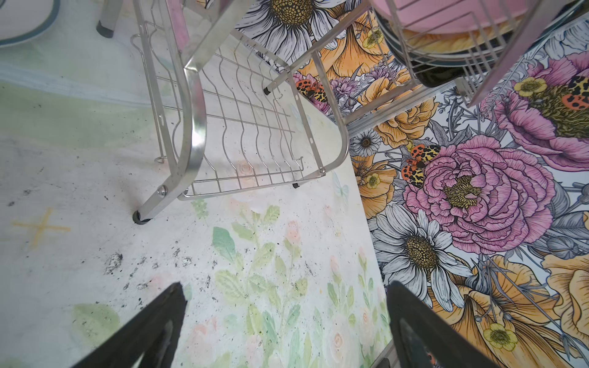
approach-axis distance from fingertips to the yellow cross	7.6 centimetres
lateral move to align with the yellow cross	Left by 20.1 centimetres
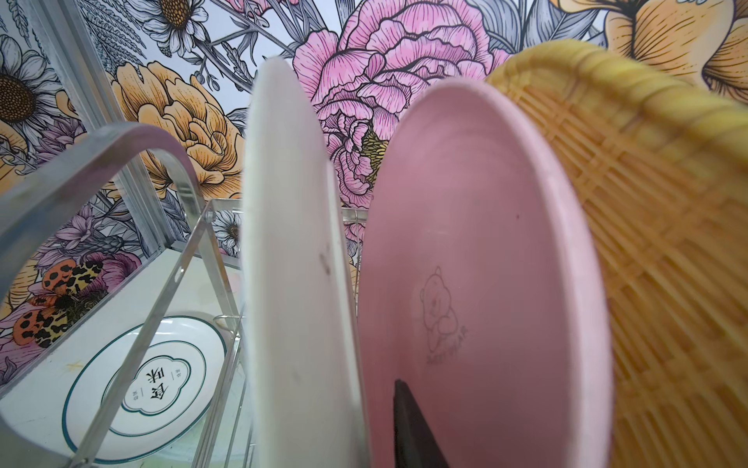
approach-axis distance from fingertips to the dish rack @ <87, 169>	5.3 centimetres
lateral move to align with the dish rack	Left by 11.7 centimetres
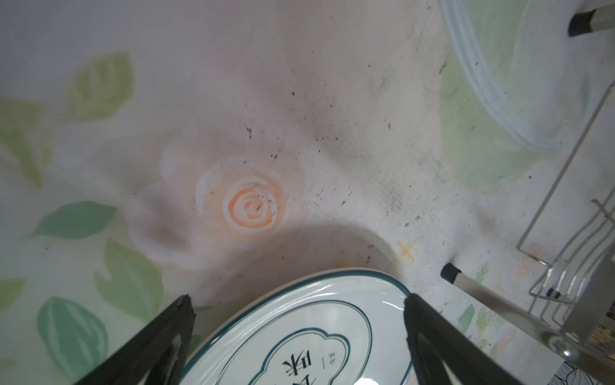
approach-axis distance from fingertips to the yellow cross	7.8 centimetres
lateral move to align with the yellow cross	Right by 9.3 centimetres
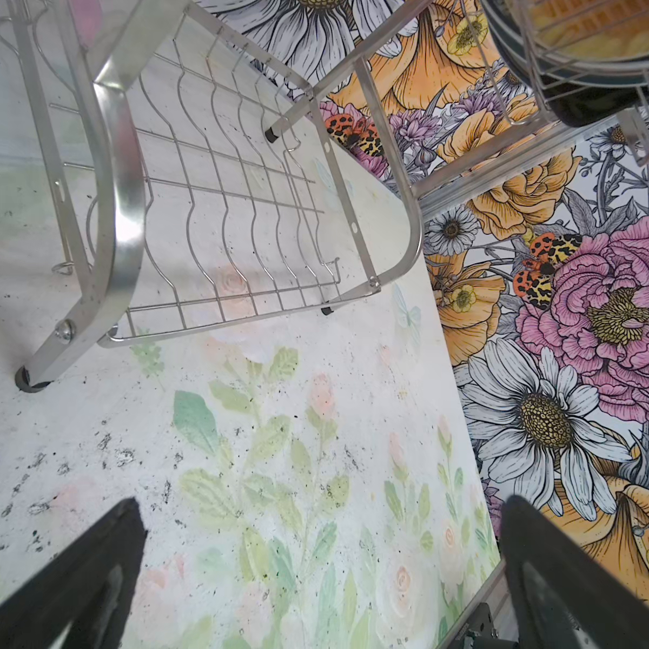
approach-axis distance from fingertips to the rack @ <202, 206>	29.8 centimetres
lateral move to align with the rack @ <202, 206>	Left by 11.4 centimetres
